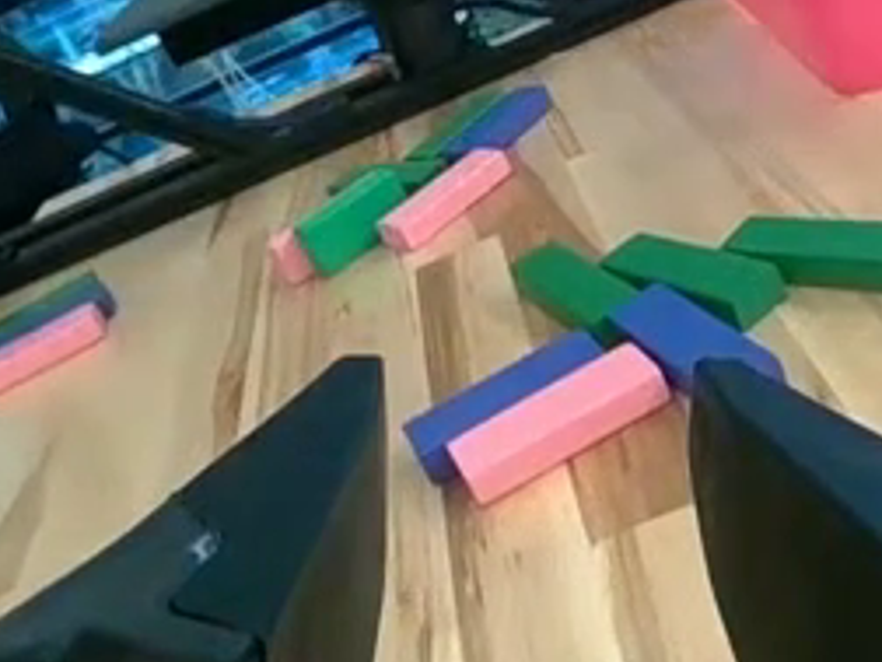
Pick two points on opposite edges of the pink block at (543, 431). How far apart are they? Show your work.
Actual size: about 7.3 cm
Opposite edges: (464, 475), (657, 368)
Size in the image = sqrt((657 - 464)^2 + (475 - 368)^2) = 221 px
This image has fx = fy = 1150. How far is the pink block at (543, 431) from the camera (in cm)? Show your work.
Depth = focal length * actual size / size in the image = 1150 * 7.3 / 221 = 38.0 cm
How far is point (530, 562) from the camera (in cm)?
34.5
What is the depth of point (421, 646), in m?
0.33
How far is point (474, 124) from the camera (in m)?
0.66
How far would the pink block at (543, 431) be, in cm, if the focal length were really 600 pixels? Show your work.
Depth = focal length * actual size / size in the image = 600 * 7.3 / 221 = 19.8 cm
